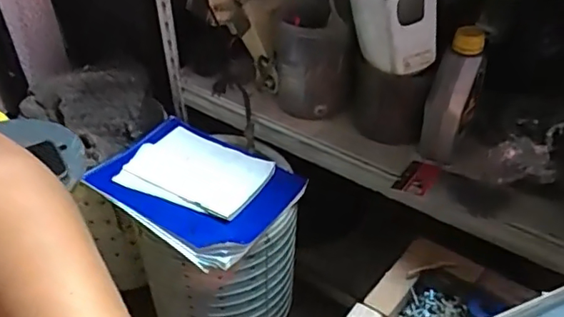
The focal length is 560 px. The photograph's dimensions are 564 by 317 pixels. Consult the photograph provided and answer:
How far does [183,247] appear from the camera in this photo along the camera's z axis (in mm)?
826

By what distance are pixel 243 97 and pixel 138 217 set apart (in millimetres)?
308

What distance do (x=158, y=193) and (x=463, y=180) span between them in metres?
0.48

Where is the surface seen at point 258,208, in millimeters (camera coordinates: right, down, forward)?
(-37, 79, 874)

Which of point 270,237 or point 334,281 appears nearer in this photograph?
point 270,237

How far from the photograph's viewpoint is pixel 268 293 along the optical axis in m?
0.98

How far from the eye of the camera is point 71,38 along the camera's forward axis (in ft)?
3.99

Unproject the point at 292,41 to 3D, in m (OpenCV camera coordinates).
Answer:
(0.018, -0.203, 0.958)

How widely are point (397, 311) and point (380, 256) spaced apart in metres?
0.32

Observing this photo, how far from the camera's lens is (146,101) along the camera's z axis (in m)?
1.10

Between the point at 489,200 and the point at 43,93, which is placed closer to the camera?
the point at 489,200

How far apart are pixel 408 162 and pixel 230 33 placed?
1.374ft

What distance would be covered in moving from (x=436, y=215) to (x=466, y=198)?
61 mm

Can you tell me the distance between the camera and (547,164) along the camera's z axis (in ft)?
2.52

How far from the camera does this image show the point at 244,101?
40.46 inches

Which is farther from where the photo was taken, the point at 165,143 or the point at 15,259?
the point at 165,143

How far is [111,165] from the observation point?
0.93 meters

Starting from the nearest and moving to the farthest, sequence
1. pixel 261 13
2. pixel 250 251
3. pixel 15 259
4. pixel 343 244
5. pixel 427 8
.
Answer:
1. pixel 15 259
2. pixel 427 8
3. pixel 250 251
4. pixel 261 13
5. pixel 343 244

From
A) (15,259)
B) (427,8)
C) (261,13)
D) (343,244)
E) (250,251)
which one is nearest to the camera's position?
(15,259)

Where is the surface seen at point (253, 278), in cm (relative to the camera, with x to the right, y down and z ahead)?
(-4.7, 20.2, 93.4)

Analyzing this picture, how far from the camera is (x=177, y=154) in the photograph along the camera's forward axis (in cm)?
97.4

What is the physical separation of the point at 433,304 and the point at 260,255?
0.957ft

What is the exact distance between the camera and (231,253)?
0.80 metres
